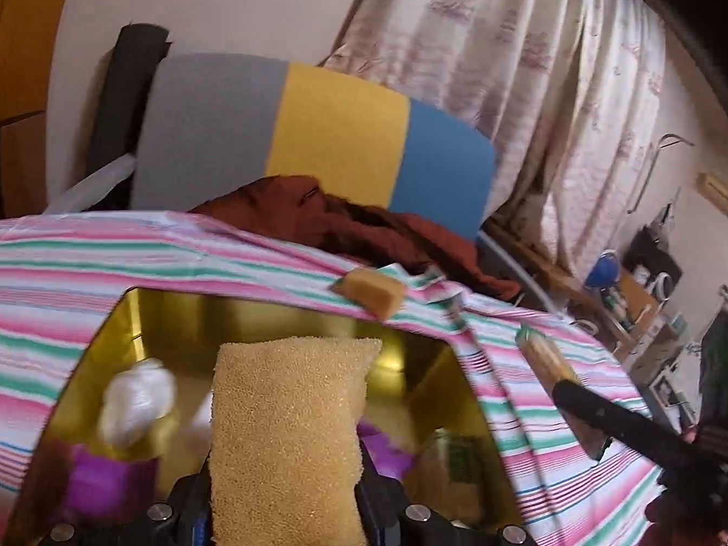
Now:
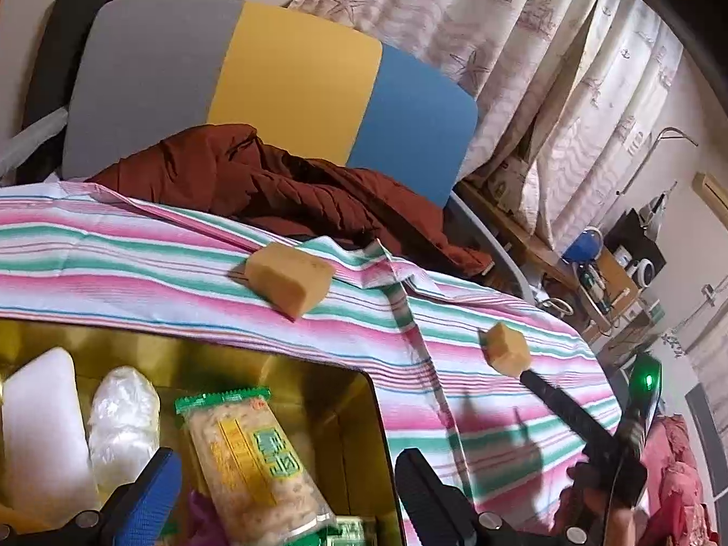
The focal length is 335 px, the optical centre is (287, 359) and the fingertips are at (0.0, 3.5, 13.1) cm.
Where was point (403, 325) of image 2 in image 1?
[460, 328]
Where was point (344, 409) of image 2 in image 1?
[433, 377]
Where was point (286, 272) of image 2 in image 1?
[375, 284]
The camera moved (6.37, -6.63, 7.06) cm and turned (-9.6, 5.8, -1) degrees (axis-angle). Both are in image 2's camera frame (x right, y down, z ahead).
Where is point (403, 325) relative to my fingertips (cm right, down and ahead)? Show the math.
In image 1: (460, 328)
Lens distortion: noticeable, but triangulation still works here
Without the rotation = (460, 328) rotated by (9.6, -5.8, 1) degrees = (424, 275)
Disparity in y = 275 − 325 = -50 px
Pixels from centre = 275 − 359 = -84 px
Depth = (focal length × move down − pixels from centre × move ahead) ÷ disparity = (335 × (-6.63) − (-84) × 7.06) ÷ (-50) = (-2221.05 − (-593.04)) ÷ (-50) = -1628.01 ÷ (-50) = 32.6 cm
Right of the camera ≈ 11.9 cm
Down from the camera ≈ -3.5 cm
Offset = (right, down, depth) − fingertips = (11.9, -3.5, 32.6) − (0.0, 3.5, 13.1) = (11.9, -7.0, 19.5) cm
Would the fingertips close on that exact spot? no
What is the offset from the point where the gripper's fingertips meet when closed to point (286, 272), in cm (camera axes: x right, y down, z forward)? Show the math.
In image 1: (375, 284)
Lens distortion: too large to triangulate
Depth ≈ 26.6 cm
Right of the camera = (x − centre x) × depth ÷ focal length = (286 − 287) × 26.6 ÷ 335 = -0.1 cm
Down from the camera = (y − centre y) × depth ÷ focal length = (272 − 359) × 26.6 ÷ 335 = -6.9 cm
Offset = (right, down, depth) − fingertips = (-0.1, -6.9, 26.6) − (0.0, 3.5, 13.1) = (-0.1, -10.4, 13.5) cm
Would the fingertips close on that exact spot? no
